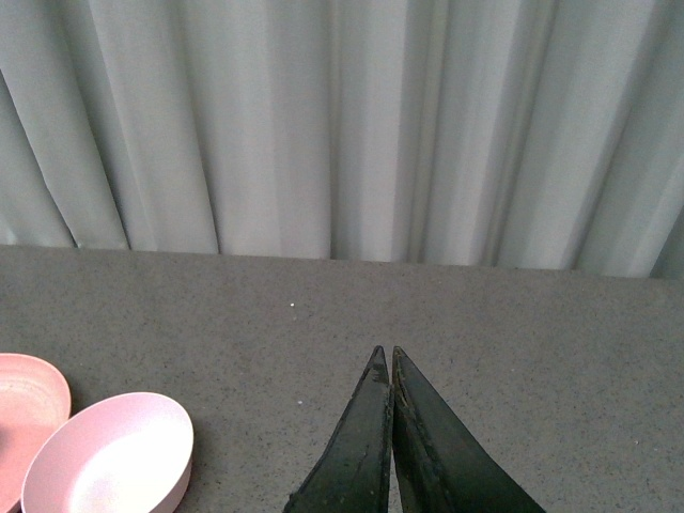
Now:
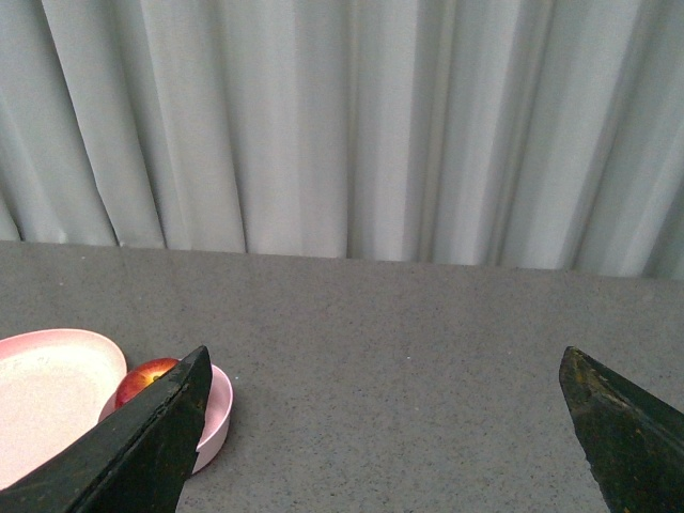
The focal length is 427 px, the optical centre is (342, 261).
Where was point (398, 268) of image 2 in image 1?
[387, 270]
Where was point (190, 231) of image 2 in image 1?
[155, 231]
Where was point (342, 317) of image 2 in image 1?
[325, 330]
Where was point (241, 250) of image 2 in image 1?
[213, 251]
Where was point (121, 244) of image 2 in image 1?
[78, 245]
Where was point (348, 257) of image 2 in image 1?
[332, 257]
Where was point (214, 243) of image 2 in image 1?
[183, 243]
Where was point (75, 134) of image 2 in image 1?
[15, 121]
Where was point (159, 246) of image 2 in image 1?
[122, 247]
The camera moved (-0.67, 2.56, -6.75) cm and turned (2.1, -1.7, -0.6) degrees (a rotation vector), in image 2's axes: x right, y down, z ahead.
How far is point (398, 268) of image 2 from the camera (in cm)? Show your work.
Same point in image 1: (387, 270)
Lens distortion: small
With the camera's turn undone = (387, 270) rotated by (-2.1, 1.7, 0.6) degrees = (400, 286)
Shift in y = 286 - 268 = 18 px
Pixels from centre = 286 - 261 = 25 px
Depth = (focal length × move down - pixels from centre × move ahead) / shift = (427 × 2.56 - 25 × (-6.75)) / 18 = (1093.12 - (-168.75)) / 18 = 1261.87 / 18 = 70.1 cm
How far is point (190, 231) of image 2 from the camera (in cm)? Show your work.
Same point in image 1: (155, 231)
Lens distortion: small
With the camera's turn undone = (155, 231) rotated by (-2.1, 1.7, 0.6) degrees = (170, 245)
Shift in x = 170 - 190 = -20 px
Pixels from centre = 170 - 342 = -172 px
Depth = (focal length × move right - pixels from centre × move ahead) / shift = (427 × (-0.67) - (-172) × (-6.75)) / (-20) = (-286.09 - 1161) / (-20) = -1447.09 / (-20) = 72.4 cm
